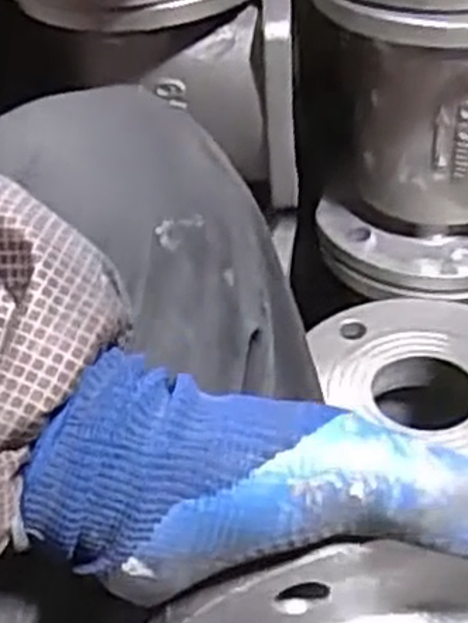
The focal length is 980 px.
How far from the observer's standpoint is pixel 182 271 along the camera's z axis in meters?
0.34

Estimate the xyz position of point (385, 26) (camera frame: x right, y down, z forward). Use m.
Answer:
(0.086, -0.162, 0.553)

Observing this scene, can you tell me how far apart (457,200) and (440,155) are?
38 mm

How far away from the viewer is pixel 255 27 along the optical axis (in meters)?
0.61

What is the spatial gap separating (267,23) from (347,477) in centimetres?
40.2

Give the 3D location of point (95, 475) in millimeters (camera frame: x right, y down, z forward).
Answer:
(-38, 44, 265)

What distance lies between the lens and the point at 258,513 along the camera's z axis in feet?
0.86

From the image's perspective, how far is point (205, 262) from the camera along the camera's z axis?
339 millimetres

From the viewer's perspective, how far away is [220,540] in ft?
0.87

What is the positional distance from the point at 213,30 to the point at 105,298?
1.296 feet

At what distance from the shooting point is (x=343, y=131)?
2.482 ft

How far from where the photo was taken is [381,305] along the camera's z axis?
670 mm

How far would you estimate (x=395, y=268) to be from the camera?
0.67 metres

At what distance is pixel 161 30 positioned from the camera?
23.71 inches

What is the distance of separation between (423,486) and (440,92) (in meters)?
0.39

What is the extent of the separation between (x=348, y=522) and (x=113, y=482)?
65 mm

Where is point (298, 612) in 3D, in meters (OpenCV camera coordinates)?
(0.020, 0.093, 0.305)
